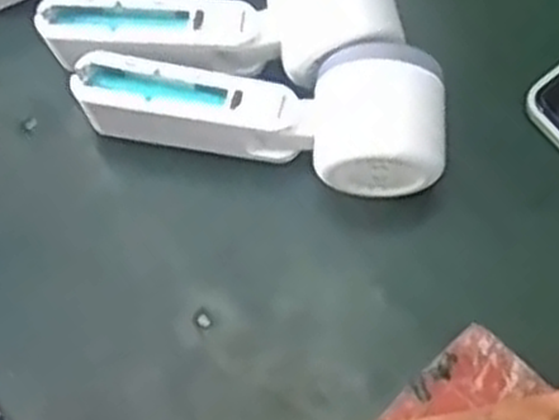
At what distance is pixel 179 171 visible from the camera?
1.486ft

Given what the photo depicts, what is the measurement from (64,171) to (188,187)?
59mm

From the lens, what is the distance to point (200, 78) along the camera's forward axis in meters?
0.428

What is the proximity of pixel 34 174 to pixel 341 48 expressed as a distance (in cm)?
15.9

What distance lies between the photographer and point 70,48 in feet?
1.426

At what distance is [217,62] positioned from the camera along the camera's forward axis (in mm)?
441

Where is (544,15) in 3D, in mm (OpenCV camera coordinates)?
(134, -98, 473)

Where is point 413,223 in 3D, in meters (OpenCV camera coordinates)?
(0.063, 0.007, 0.442)

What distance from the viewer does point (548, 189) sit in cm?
44.5

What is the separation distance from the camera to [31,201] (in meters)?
0.446

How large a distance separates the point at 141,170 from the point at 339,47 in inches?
4.43

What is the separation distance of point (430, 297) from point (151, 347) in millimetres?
128

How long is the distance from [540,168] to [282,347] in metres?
0.150

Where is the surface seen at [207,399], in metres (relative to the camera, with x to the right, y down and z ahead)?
(-0.032, 0.083, 0.417)

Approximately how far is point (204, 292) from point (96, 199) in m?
0.067

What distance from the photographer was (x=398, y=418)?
368mm

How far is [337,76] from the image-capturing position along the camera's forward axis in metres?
0.423

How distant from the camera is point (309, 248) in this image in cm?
44.1
